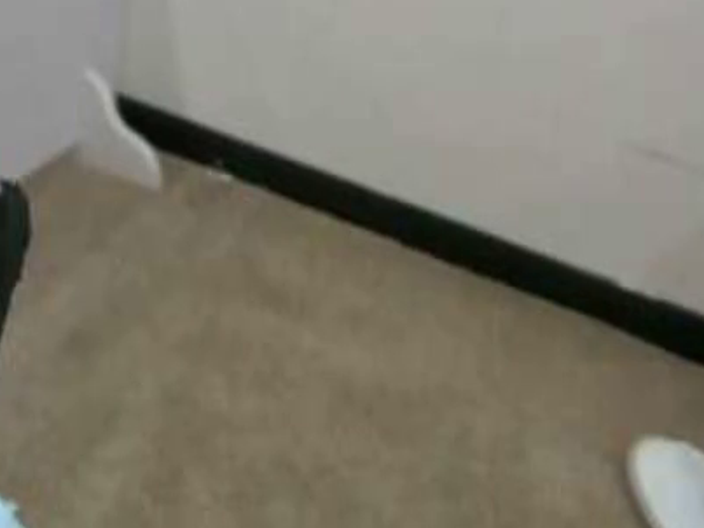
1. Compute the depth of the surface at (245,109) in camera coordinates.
around 129.2 cm
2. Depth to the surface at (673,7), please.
around 107.9 cm
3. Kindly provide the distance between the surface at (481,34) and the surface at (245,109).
around 36.9 cm
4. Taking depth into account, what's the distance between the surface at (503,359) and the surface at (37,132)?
around 66.5 cm
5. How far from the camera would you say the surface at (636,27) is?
around 109.9 cm
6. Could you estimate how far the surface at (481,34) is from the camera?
around 115.7 cm
